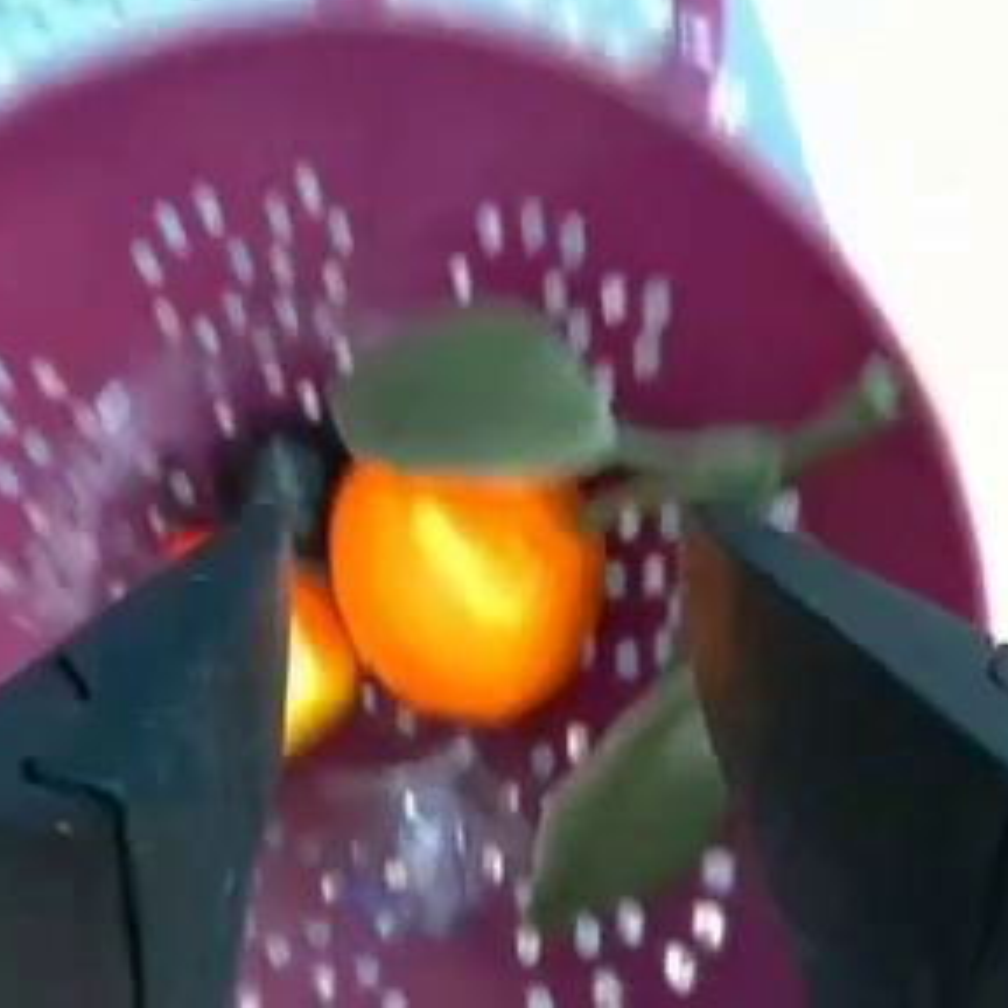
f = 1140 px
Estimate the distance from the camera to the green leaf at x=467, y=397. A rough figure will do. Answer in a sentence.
As far as I can tell, the green leaf at x=467, y=397 is 6 in from the camera.
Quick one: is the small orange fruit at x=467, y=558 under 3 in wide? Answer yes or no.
yes
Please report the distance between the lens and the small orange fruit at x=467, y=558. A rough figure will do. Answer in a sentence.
The range from the camera to the small orange fruit at x=467, y=558 is 6 in.
